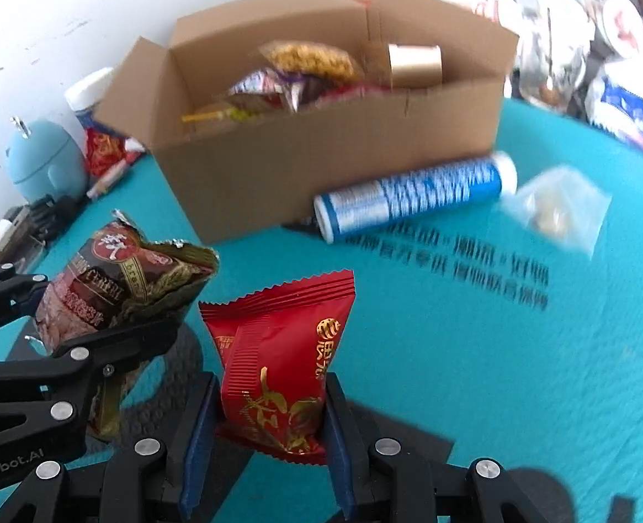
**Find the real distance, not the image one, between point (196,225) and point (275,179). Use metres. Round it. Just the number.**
0.06

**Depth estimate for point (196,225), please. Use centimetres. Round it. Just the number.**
21

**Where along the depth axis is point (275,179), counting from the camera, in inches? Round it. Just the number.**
8

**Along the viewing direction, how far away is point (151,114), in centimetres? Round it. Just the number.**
18

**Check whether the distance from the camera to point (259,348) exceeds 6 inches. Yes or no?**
no

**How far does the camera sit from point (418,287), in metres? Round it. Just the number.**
0.19

